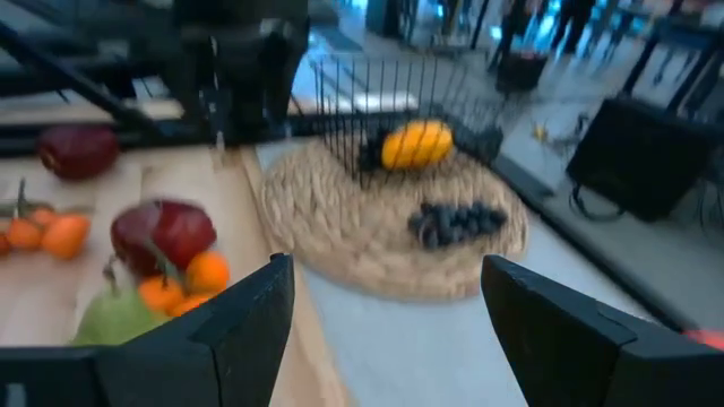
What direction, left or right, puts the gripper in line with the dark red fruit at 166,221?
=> For the dark red fruit at 166,221, it's left.
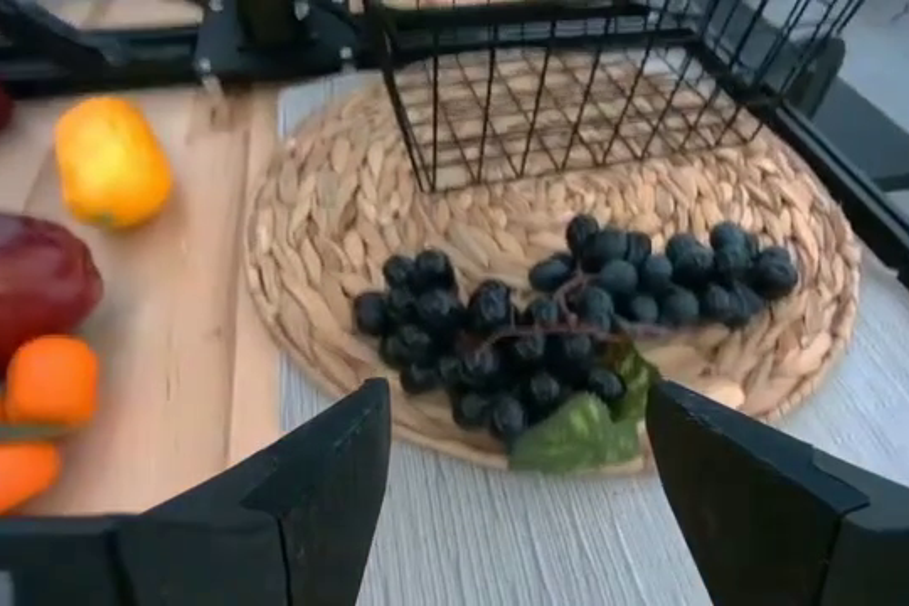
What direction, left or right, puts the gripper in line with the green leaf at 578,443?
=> For the green leaf at 578,443, it's right.
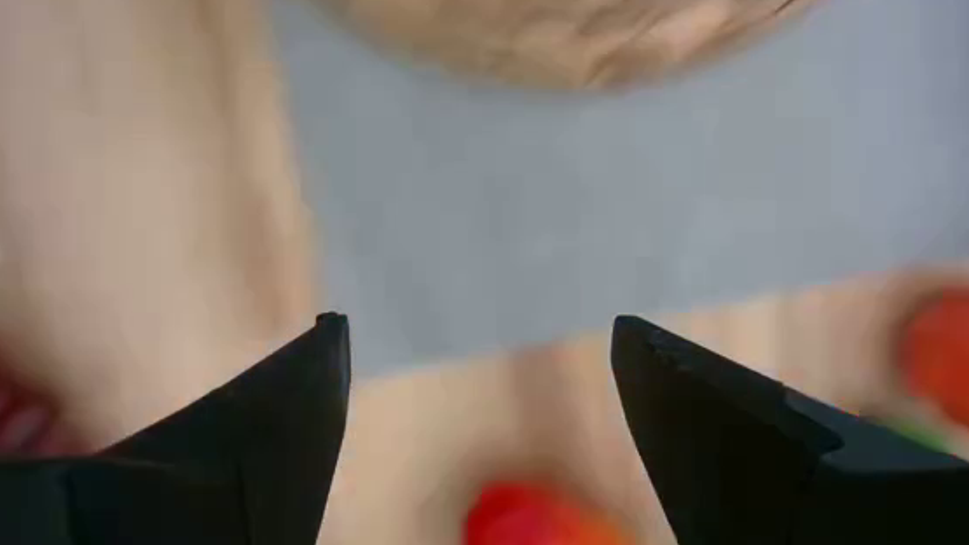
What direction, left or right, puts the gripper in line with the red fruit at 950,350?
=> For the red fruit at 950,350, it's right.
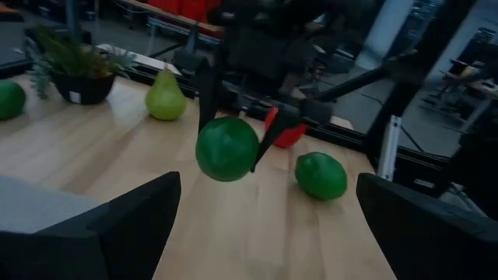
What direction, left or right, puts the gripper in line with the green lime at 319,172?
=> For the green lime at 319,172, it's right.
